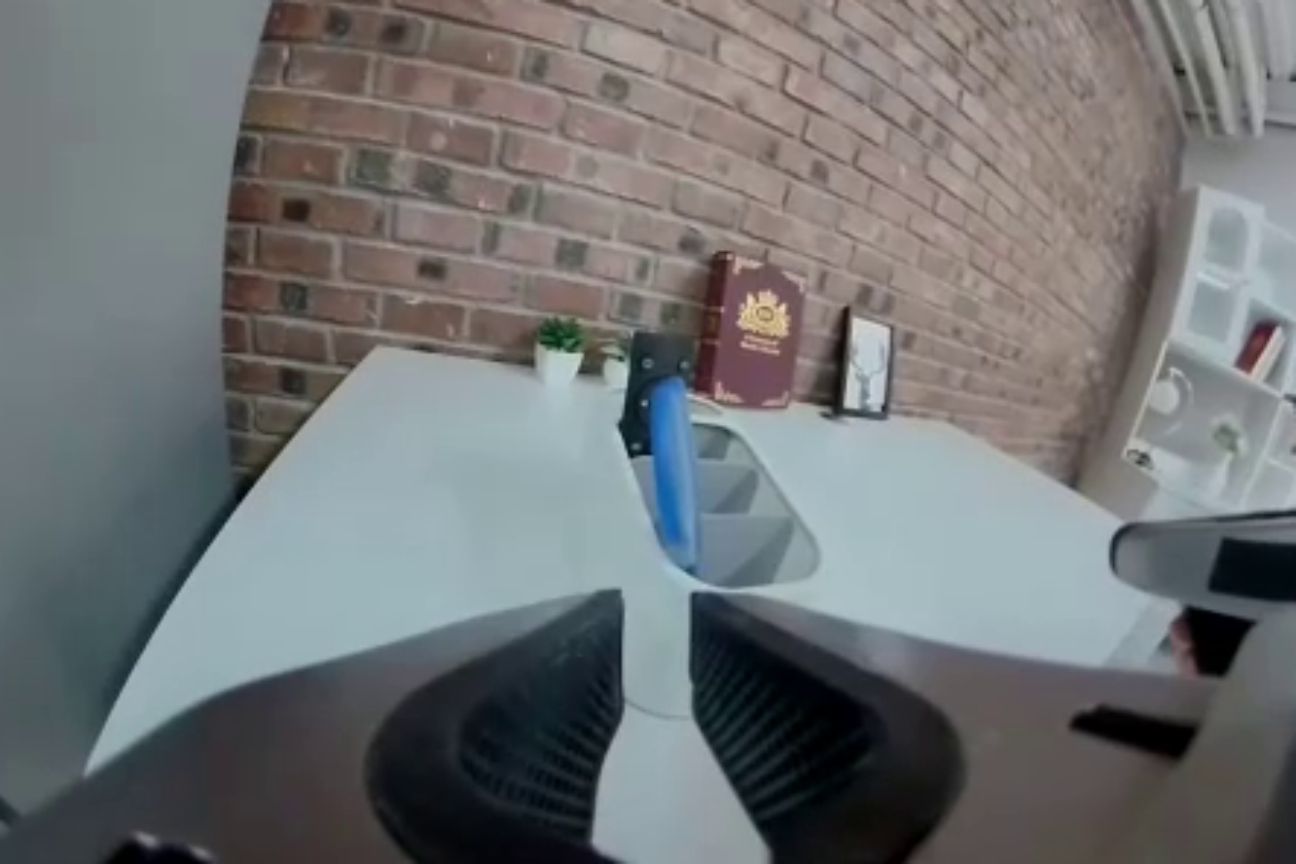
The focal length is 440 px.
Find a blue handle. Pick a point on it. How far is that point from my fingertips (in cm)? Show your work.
Where the fingertips would meet: at (685, 580), depth ≈ 11.0 cm
Blue handle: at (672, 448), depth ≈ 16.8 cm
Forward = object depth - fingertip depth = 16.8 - 11.0 = 5.8 cm
Right of the fingertips ≈ -0.1 cm
Down from the fingertips ≈ -2.6 cm
Straight-line distance = √(forward² + right² + down²) = √(5.8² + (-0.1)² + (-2.6)²) = 6.4 cm
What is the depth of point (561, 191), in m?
0.569
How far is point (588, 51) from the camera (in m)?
0.514
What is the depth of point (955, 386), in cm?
102.8
